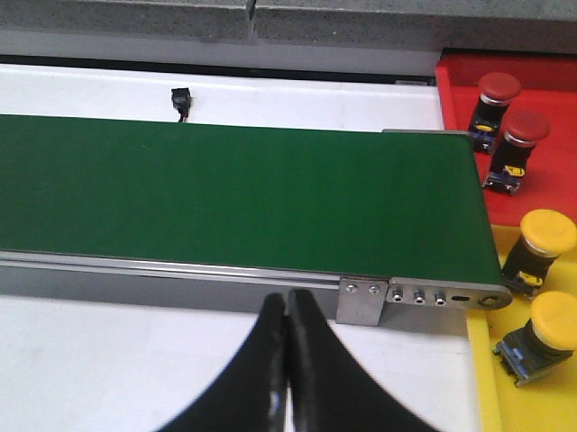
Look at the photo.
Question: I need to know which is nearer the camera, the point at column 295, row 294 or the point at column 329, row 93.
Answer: The point at column 295, row 294.

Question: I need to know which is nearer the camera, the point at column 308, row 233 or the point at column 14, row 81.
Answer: The point at column 308, row 233.

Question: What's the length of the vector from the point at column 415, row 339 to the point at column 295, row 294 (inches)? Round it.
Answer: About 11 inches.

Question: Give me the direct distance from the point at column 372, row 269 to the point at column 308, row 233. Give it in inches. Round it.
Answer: About 2 inches.

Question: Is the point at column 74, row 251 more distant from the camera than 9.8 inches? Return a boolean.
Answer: True

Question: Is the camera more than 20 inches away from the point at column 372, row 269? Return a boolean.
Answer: False

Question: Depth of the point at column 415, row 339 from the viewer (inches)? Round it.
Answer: About 14 inches.

